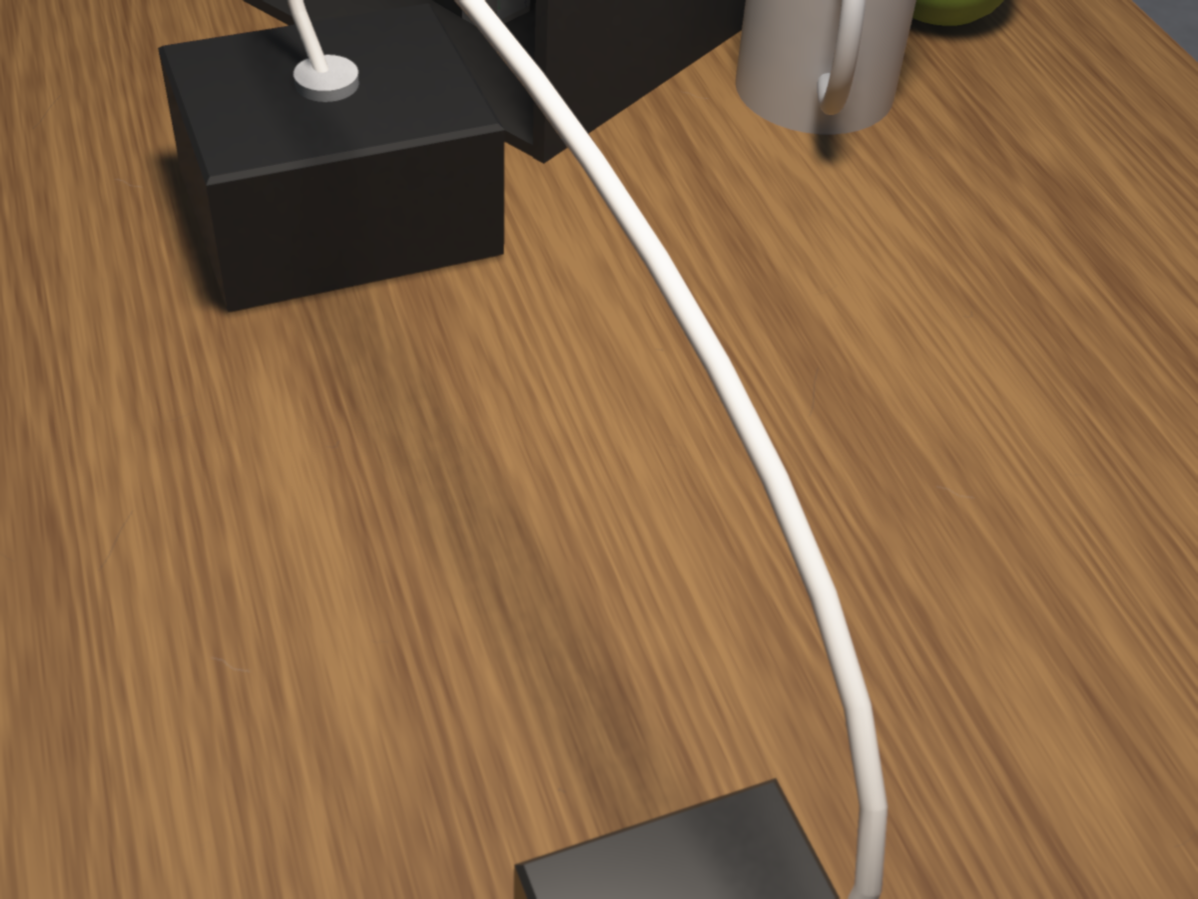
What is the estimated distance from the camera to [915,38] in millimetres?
762

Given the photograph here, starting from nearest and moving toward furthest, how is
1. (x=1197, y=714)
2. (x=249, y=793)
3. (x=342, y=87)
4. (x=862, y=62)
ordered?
(x=249, y=793)
(x=1197, y=714)
(x=342, y=87)
(x=862, y=62)

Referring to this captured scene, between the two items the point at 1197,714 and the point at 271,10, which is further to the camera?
the point at 271,10

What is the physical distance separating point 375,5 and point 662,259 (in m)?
0.444

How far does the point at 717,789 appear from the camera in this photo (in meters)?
0.462

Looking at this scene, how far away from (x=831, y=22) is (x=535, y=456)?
0.249 meters

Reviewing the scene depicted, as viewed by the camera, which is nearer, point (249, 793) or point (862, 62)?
point (249, 793)

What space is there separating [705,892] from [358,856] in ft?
0.362

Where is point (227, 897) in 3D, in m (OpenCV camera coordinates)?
(-0.105, 0.127, 0.431)

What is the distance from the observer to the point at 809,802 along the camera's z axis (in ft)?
1.512

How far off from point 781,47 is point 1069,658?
12.31 inches

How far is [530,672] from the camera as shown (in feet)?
1.602

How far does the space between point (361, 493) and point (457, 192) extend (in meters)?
0.134

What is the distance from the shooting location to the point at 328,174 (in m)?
0.568

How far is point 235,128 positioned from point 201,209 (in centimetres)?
4.2

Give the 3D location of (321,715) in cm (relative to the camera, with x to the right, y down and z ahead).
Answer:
(-8.6, 8.3, 47.4)

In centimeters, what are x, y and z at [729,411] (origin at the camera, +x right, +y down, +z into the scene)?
(2.9, -0.9, 34.1)

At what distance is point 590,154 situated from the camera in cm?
37.4

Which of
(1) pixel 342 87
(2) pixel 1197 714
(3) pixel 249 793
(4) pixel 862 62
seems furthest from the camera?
(4) pixel 862 62

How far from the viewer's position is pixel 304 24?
58.8 cm

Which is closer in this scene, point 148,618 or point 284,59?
point 148,618

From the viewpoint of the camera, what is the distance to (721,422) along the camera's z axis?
1.871ft

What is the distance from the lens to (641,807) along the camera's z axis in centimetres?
45.7
